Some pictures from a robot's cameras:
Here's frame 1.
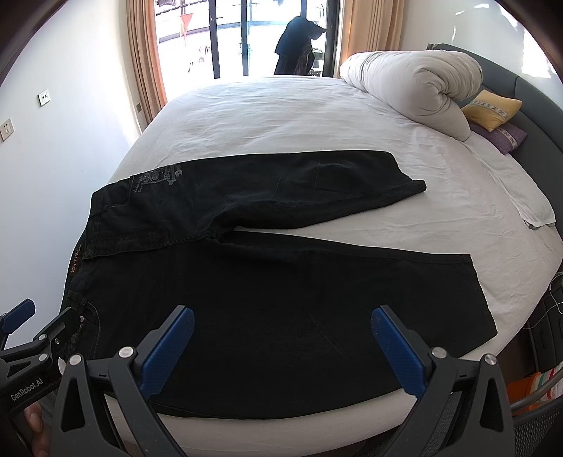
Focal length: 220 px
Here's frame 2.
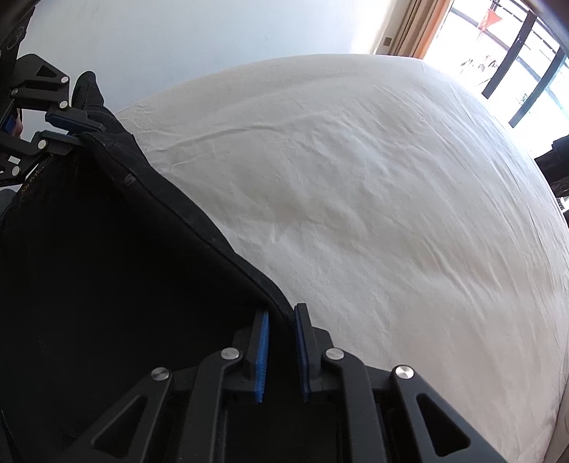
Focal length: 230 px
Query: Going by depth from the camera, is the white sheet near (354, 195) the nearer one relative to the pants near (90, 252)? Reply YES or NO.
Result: NO.
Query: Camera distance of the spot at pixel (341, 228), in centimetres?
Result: I'd estimate 18.3cm.
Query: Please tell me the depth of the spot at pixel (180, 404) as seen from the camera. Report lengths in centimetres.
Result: Around 5.7cm.
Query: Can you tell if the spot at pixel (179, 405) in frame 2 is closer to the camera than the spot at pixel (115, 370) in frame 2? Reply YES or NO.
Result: YES.
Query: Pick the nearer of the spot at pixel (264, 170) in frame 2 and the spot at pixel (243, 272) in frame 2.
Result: The spot at pixel (243, 272) in frame 2 sits closer.
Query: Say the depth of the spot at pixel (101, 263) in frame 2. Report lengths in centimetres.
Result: About 13.7cm.
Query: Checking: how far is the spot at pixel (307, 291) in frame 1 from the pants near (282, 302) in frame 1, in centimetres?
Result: Roughly 3.4cm in a straight line.
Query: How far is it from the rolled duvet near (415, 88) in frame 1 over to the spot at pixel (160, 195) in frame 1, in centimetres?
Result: It comes to 100.0cm.
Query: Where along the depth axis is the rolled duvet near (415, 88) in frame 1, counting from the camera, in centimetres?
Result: It's roughly 60.8cm from the lens.
